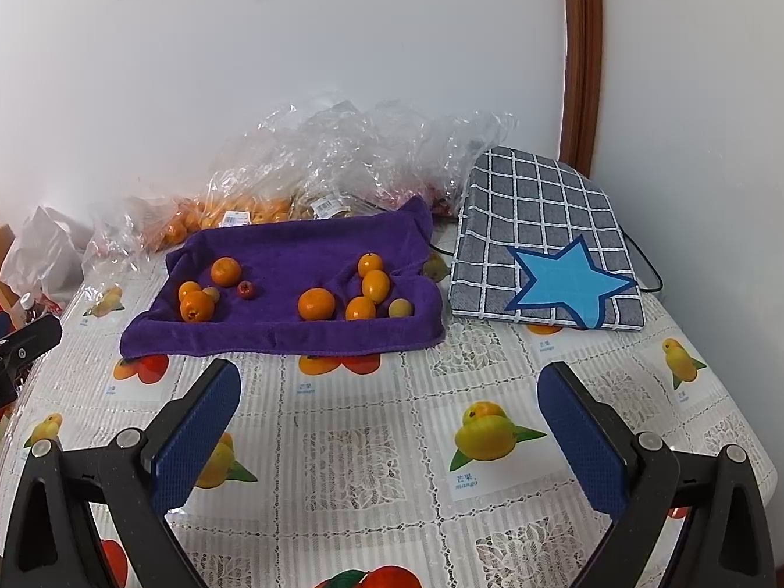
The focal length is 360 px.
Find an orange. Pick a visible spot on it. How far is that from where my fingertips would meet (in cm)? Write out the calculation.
Where the fingertips would meet: at (392, 359), depth ≈ 12.9 cm
Orange: at (316, 305), depth ≈ 38.0 cm
Ahead = object depth − fingertip depth = 38.0 − 12.9 = 25.1 cm
Right of the fingertips ≈ -8.0 cm
Down from the fingertips ≈ 1.2 cm
Distance = √(ahead² + right² + down²) = √(25.1² + (-8.0)² + 1.2²) = 26.4 cm
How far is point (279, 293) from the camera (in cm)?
43.5
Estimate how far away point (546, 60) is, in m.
0.567
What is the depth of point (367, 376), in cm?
33.5
